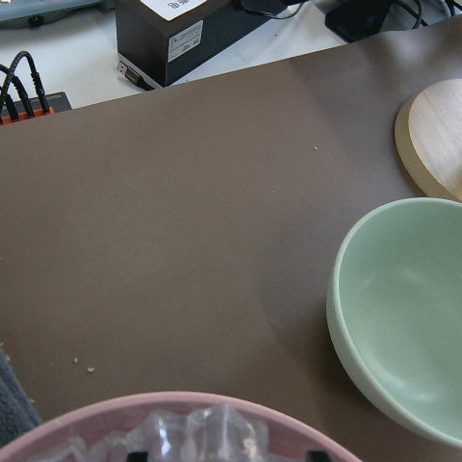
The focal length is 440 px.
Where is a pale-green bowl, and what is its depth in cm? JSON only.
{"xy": [412, 286], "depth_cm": 27.8}
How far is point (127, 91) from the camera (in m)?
0.491
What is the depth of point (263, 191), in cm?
31.9
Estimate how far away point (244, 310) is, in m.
0.274
